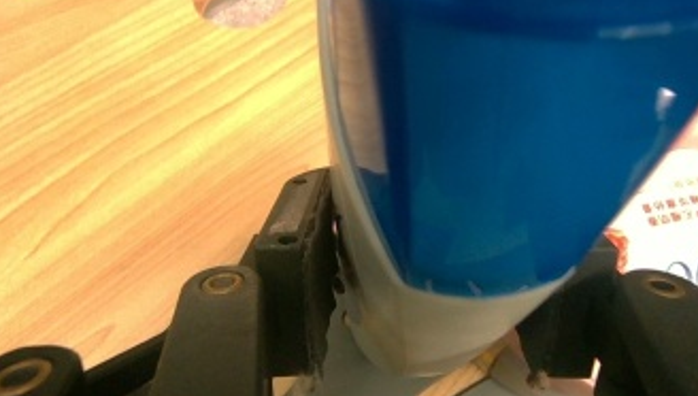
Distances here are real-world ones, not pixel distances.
Operator: How far off is the spot at [141, 326] from the spot at [158, 84]? Round it.
Robot: 11 centimeters
Operator: In terms of distance to the camera, which is greater: the spot at [96, 231] or the spot at [158, 84]?
Robot: The spot at [158, 84]
Operator: Tell me the distance between the spot at [243, 86] and the spot at [96, 231]. Round it.
Robot: 9 centimeters
Operator: Guess how far the spot at [26, 186] is from the lens. Round it.
Robot: 20 centimeters
Operator: Range to the spot at [688, 158]? Round it.
Robot: 12 centimeters
